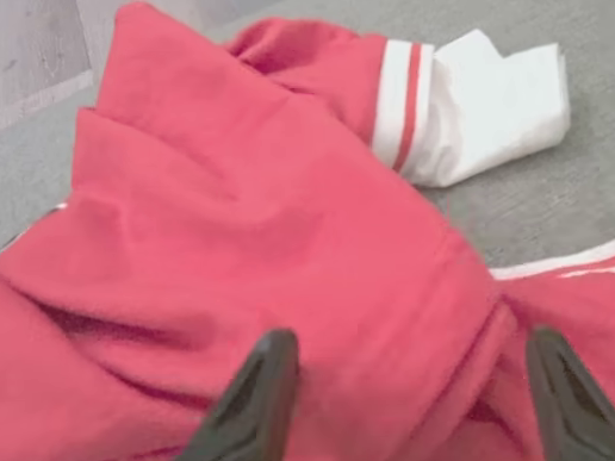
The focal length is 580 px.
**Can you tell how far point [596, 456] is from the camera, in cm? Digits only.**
6.7

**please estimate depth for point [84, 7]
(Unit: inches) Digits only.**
51.2

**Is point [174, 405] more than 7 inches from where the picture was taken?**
no

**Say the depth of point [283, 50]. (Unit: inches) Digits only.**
8.5

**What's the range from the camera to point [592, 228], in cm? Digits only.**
16.4

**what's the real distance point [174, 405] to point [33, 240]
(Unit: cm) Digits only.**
7.5

